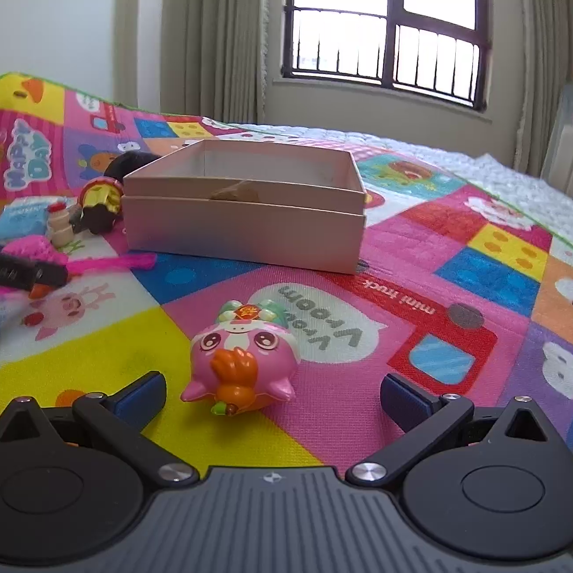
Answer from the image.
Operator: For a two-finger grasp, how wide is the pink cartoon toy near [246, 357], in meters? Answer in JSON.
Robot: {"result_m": 0.043}
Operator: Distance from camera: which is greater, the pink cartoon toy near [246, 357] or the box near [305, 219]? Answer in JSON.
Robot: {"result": "box"}
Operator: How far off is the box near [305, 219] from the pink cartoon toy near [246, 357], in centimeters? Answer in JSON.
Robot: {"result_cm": 14.7}
